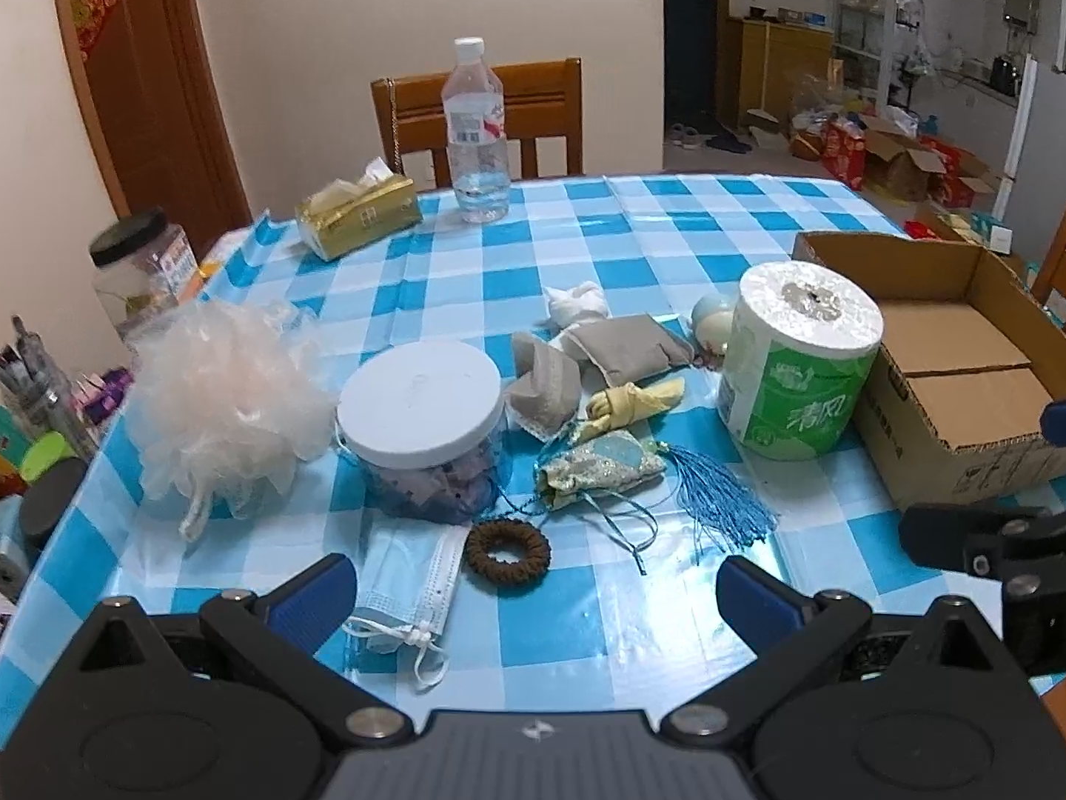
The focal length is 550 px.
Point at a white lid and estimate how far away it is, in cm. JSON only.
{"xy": [422, 404], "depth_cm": 29.6}
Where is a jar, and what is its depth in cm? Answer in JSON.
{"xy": [142, 257], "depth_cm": 40.1}
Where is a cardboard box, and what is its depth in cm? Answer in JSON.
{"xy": [969, 364], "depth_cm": 37.1}
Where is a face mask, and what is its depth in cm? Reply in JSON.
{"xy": [414, 558], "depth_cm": 27.2}
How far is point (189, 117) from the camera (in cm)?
153.2
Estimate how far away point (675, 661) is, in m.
0.25
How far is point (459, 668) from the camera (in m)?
0.26
